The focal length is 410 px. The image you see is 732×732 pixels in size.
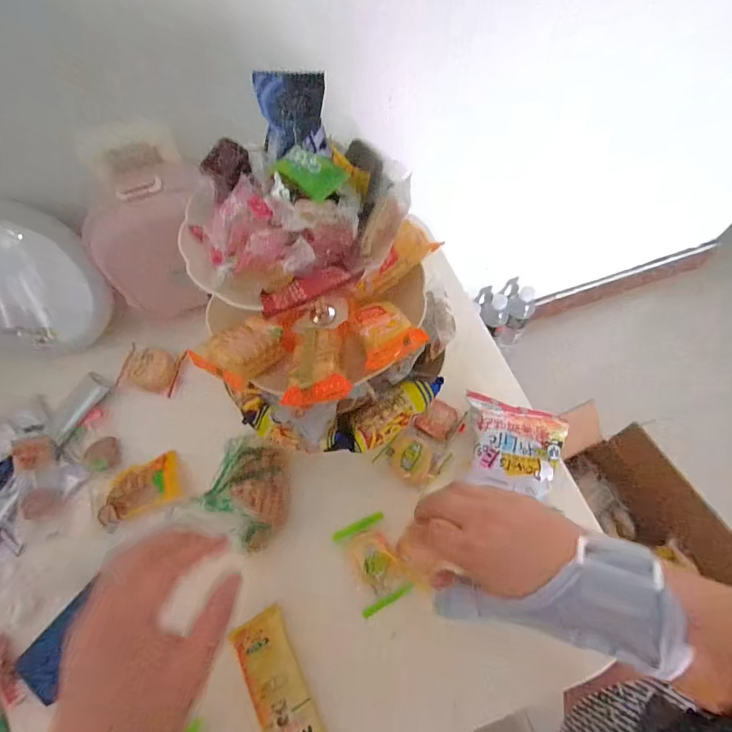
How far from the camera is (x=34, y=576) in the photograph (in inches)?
15.69

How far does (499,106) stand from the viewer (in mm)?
1249

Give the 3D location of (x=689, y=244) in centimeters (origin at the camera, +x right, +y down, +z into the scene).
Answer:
(85.6, -32.2, 107.6)

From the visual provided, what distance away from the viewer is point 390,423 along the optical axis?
369 millimetres

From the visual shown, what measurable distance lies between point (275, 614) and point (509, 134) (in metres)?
1.401

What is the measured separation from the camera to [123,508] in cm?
40.1

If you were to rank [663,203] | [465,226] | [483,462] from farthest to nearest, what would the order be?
[465,226]
[663,203]
[483,462]

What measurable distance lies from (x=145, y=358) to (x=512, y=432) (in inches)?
16.81

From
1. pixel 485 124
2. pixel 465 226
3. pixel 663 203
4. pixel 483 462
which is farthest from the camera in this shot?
pixel 465 226

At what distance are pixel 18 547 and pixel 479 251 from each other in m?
1.366

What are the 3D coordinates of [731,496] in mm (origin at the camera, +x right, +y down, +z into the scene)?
(857, 307, 953)

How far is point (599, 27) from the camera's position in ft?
3.486

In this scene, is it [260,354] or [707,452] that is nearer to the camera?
[260,354]

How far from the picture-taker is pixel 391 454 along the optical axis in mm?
427

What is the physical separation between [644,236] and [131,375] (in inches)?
52.09

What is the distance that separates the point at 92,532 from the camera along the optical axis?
1.371ft

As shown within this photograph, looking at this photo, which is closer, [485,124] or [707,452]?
[707,452]

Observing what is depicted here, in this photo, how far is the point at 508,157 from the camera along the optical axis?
1.294 metres

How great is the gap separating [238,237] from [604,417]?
4.019 ft

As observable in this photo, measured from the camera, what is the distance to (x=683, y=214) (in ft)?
3.590

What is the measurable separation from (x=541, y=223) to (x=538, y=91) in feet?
1.210

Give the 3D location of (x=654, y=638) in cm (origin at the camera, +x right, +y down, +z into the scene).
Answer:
(16.4, 15.5, 23.1)
